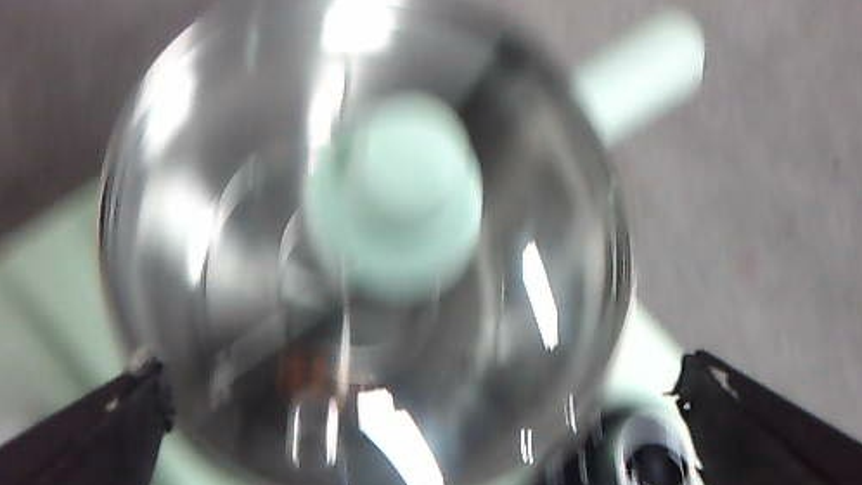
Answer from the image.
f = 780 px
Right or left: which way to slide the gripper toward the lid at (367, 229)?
Left, that's it.
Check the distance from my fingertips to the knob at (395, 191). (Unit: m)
It measures 0.079 m.
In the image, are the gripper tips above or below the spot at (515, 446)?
In the image, the gripper tips are above the spot at (515, 446).
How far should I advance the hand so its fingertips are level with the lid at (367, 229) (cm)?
8.4 cm from the fingertips.
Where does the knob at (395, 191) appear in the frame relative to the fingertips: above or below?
In the frame, the knob at (395, 191) is above the fingertips.
